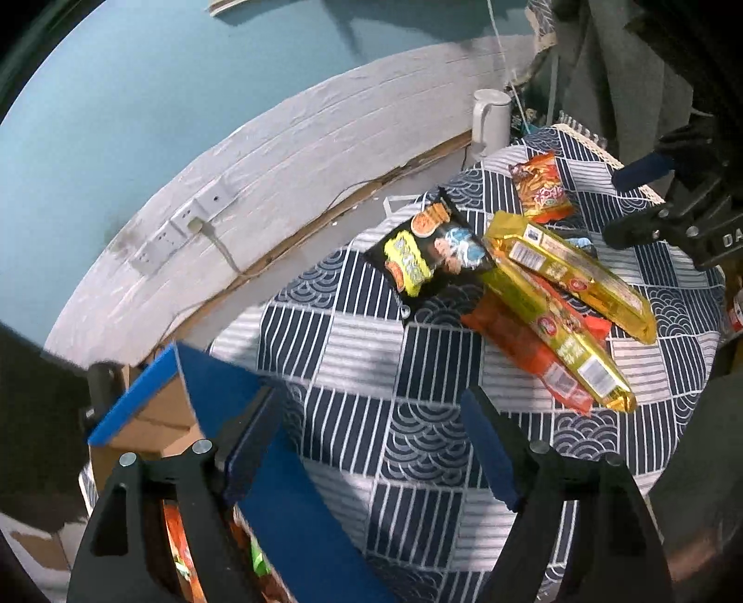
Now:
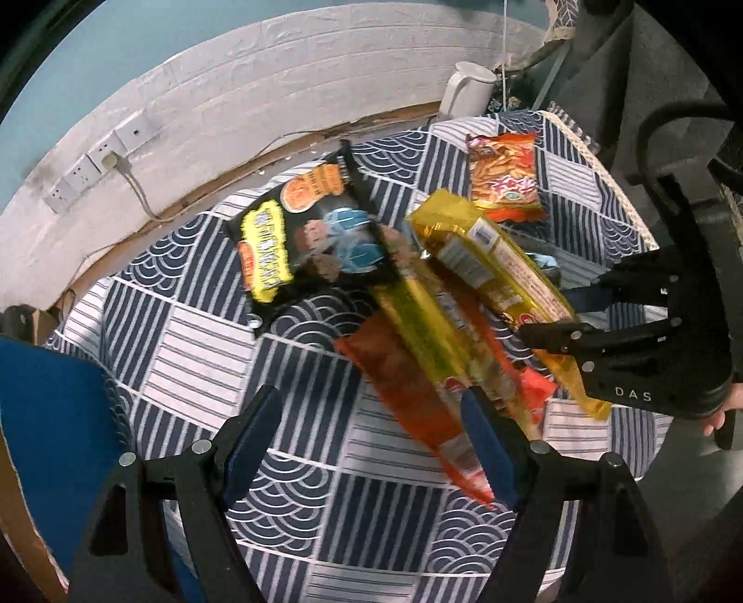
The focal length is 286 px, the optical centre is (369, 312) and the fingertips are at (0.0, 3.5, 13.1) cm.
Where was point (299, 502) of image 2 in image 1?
[451, 439]
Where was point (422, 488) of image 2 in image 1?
[536, 414]
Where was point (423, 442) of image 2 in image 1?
[532, 375]
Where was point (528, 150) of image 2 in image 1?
[552, 165]
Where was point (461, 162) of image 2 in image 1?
[509, 185]
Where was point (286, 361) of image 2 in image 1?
[428, 339]
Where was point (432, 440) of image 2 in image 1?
[538, 372]
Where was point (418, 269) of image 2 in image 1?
[504, 260]
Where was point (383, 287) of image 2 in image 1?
[487, 274]
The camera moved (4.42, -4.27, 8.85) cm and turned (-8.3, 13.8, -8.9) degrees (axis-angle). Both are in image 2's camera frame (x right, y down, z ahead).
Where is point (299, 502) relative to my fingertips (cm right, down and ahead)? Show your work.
Match in image 1: (451, 439)
Lens distortion: too large to triangulate
Depth by eye ~ 14.9 cm
Right of the camera ~ -4.5 cm
Down from the camera ~ 12.1 cm
From the fingertips = (right, down, depth) - fingertips = (-4.5, 12.1, 14.9) - (0.0, 3.5, 13.1) = (-4.5, 8.6, 1.8) cm
Between the fingers? no
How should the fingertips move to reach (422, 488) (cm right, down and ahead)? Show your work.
Match in image 1: (536, 414)
Lens distortion: significant, but it mostly cancels in the depth
Corrected for the turn = (536, 414) rotated by (8.3, -13.8, 8.9) degrees = (437, 378)
Shift in y = 378 - 488 = -110 px
Pixels from centre = 378 - 312 = 66 px
Depth = (focal length * move down - pixels from centre * move ahead) / shift = (286 * (-4.27) - 66 * 8.85) / (-110) = (-1221.22 - 584.1) / (-110) = -1805.32 / (-110) = 16.4 cm
Right of the camera ~ 3.6 cm
Down from the camera ~ 11.9 cm
From the fingertips = (right, down, depth) - fingertips = (3.6, 11.9, 16.4) - (0.0, 3.5, 13.1) = (3.6, 8.4, 3.3) cm
Between the fingers? no
